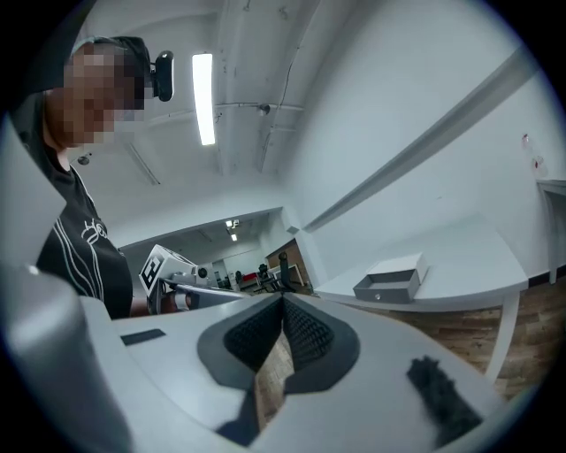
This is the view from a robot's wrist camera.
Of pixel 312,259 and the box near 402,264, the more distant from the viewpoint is pixel 312,259.
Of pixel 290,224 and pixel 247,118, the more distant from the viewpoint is pixel 290,224.
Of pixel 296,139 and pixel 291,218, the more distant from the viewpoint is pixel 291,218.
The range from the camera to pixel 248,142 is 2.28m.
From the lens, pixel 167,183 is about 2.25m away.
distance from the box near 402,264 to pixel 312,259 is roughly 2.23m
